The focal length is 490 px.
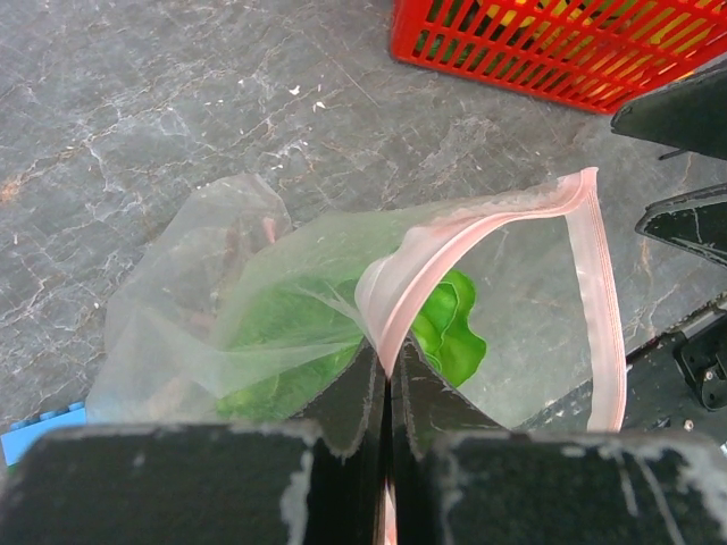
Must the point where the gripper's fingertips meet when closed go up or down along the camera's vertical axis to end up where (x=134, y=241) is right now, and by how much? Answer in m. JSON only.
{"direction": "up", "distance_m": 0.042}

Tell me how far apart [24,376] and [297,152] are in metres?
0.257

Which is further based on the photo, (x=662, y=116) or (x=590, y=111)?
(x=590, y=111)

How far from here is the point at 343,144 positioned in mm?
439

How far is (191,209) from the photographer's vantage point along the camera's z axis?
393 millimetres

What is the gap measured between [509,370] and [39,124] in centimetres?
42.3

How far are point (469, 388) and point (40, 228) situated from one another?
1.148ft

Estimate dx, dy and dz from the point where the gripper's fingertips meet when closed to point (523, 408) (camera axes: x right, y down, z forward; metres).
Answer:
(0.131, 0.099, 0.268)

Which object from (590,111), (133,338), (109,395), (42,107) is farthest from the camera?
(590,111)

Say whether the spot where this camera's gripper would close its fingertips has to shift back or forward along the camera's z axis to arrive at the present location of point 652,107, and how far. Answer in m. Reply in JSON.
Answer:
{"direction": "forward", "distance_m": 0.055}

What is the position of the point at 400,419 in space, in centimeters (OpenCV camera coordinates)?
(0.6, 2.5, 8.3)

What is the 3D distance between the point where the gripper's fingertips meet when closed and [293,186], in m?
0.292

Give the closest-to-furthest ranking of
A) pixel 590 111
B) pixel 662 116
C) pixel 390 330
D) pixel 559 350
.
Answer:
pixel 390 330 < pixel 662 116 < pixel 559 350 < pixel 590 111

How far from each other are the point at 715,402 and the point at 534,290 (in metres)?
0.216

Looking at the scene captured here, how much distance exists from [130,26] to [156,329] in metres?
0.259

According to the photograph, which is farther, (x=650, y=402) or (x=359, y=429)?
(x=650, y=402)

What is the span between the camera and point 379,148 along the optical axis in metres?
0.446

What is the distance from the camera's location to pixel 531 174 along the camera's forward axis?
47.9 centimetres

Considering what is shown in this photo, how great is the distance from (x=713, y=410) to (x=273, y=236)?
45.1 cm

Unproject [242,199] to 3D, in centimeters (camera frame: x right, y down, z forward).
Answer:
(-9.6, -5.9, 40.2)

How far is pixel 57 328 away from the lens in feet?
1.158

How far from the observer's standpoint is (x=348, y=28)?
1.543 feet

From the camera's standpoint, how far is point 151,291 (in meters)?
0.371

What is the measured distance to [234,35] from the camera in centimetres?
44.1

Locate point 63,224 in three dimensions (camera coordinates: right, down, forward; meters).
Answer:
(-0.218, -0.035, 0.370)

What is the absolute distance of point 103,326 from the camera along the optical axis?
14.17 inches

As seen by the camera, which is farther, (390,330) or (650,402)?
(650,402)
